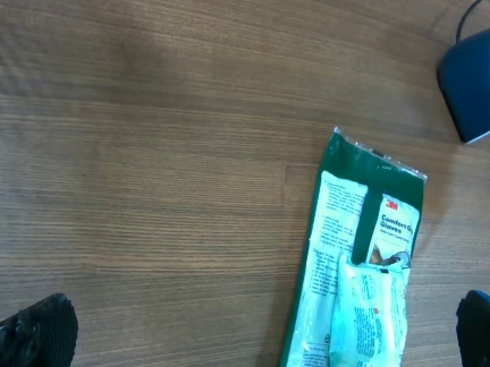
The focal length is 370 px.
[INFO] the packet @ (361,177) left-right relation to gripper: right
[INFO] depth of the packet @ (361,177) (centimeters): 37.0
